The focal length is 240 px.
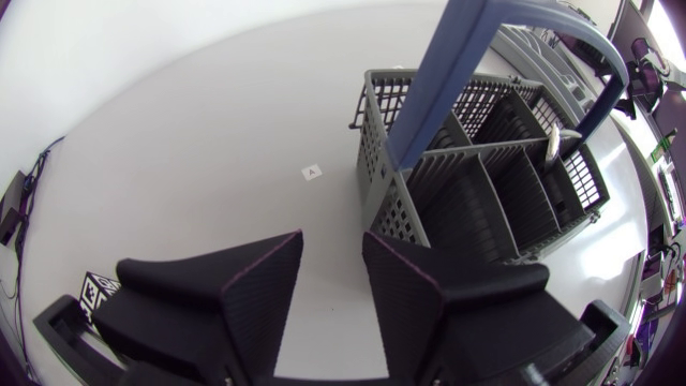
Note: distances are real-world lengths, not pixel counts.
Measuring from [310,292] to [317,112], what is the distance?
209 millimetres

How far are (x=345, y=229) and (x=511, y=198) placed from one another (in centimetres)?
16.1

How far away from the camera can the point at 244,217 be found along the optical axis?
225 millimetres

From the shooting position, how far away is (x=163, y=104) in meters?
0.313

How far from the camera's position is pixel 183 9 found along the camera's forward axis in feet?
1.041

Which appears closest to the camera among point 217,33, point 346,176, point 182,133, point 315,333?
point 315,333

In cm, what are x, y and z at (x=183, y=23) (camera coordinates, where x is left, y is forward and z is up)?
(29.2, 34.1, 29.8)

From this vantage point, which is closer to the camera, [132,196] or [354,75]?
[132,196]

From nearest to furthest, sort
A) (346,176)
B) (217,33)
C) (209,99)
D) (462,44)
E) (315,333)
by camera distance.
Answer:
(462,44) → (315,333) → (346,176) → (209,99) → (217,33)

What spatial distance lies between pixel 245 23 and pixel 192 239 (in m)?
0.443

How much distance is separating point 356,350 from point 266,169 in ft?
0.649

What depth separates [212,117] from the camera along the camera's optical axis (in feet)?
0.965

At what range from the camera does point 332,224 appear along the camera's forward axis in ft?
0.734

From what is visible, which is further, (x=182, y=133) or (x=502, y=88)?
(x=182, y=133)

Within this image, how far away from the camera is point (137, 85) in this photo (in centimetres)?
35.2

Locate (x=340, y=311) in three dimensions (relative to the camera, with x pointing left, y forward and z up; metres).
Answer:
(-0.006, 0.183, -0.115)

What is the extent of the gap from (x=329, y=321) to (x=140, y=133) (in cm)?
36.0

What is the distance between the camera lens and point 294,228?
0.221 metres

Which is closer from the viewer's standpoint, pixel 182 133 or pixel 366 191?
pixel 366 191

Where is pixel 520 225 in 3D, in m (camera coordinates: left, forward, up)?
(-0.170, 0.169, -0.046)

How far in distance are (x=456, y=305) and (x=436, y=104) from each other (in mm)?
71

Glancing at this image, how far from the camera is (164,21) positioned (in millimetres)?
312

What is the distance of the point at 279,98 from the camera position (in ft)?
1.021
